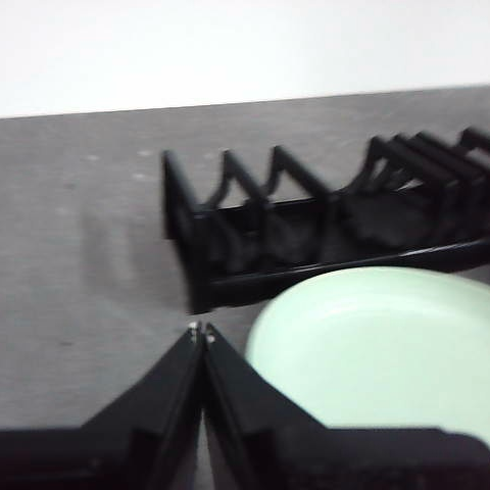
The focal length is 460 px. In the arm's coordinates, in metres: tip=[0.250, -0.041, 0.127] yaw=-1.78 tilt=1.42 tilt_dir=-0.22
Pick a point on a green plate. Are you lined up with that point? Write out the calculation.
Green plate: at (388, 357)
Where the gripper would land, going straight down: below the image
Gap right in the image ≈ 0.120 m
Gap up in the image ≈ 0.117 m
Image right, in the arm's axes = (cos(yaw), sin(yaw)) = (cos(-1.78), sin(-1.78)) = (-0.208, -0.978)
Image up, in the arm's axes = (-sin(yaw), cos(yaw)) = (0.978, -0.208)
Move = gap right × image right + gap up × image up = 0.120 × (-0.208, -0.978) + 0.117 × (0.978, -0.208) = (0.089, -0.142) m
New position = tip + move = (0.250, -0.041) + (0.089, -0.142) = (0.339, -0.183) m
Distance to move = √(0.089² + (-0.142)²) = 0.168 m
Lined up (within 0.02 m)? 0.168 ≥ 0.02, so no
